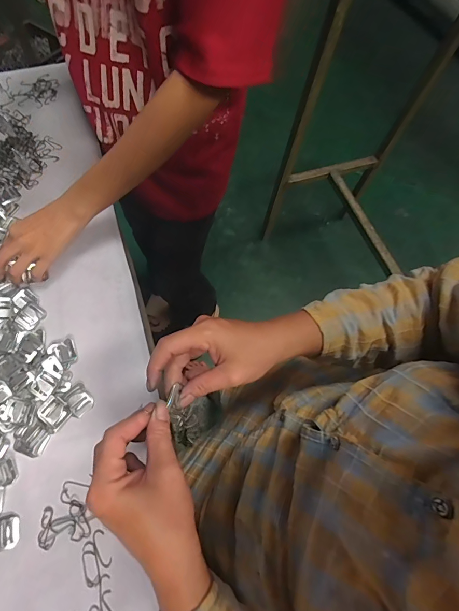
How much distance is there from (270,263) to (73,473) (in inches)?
47.54

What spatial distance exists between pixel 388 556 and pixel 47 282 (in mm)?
467

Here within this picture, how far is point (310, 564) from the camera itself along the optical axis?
0.832 feet

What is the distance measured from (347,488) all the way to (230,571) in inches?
8.58

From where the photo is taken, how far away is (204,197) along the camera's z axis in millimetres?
627

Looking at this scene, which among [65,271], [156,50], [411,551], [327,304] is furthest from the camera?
[65,271]

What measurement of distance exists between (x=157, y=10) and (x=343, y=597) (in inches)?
21.78

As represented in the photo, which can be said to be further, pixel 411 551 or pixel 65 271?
pixel 65 271

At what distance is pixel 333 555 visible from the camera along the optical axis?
24.8 cm

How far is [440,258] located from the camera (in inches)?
61.69

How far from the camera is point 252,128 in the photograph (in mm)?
1322

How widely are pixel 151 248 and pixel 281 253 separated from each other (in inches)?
32.84

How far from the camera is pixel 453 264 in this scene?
1.167 ft

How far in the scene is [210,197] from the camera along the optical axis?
0.63 metres

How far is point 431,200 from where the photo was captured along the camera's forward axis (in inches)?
63.06

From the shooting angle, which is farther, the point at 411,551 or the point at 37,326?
the point at 37,326

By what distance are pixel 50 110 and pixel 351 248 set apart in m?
1.19

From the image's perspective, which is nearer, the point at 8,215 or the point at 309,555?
the point at 309,555

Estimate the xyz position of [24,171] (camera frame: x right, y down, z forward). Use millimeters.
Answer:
(-349, -228, 547)

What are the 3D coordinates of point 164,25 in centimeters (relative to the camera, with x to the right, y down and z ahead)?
(-7.9, -33.2, 39.1)

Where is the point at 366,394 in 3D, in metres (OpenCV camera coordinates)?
(0.114, 0.074, 0.320)

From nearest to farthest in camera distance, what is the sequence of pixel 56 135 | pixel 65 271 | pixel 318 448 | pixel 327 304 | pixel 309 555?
pixel 309 555 → pixel 318 448 → pixel 327 304 → pixel 65 271 → pixel 56 135

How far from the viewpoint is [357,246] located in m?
1.47
